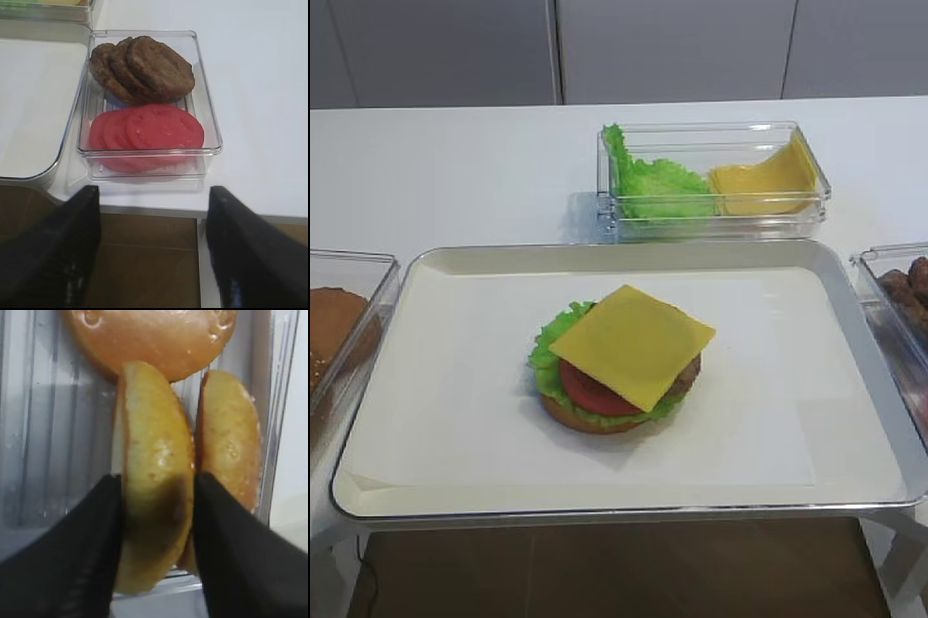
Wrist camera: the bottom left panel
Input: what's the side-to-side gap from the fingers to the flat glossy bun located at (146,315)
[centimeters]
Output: left 0.4
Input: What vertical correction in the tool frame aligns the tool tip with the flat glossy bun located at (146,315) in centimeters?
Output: up 5.5
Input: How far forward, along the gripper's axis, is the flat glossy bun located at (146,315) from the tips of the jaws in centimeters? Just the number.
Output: 7.8
